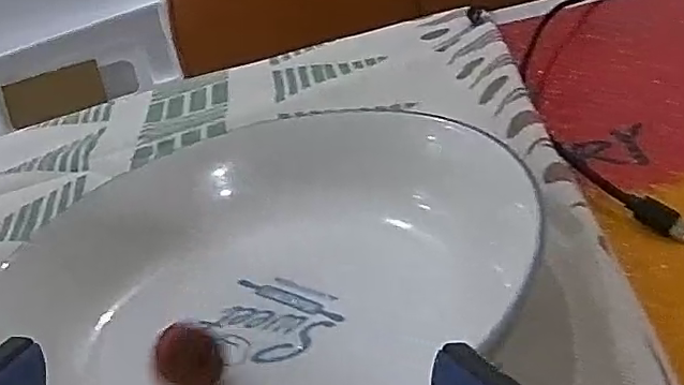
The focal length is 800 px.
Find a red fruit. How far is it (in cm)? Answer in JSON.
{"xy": [184, 355], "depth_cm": 25.6}
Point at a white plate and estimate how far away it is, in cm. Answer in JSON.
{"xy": [339, 245], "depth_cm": 30.7}
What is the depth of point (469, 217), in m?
0.27
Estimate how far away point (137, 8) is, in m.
1.74
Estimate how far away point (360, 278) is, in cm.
28.5
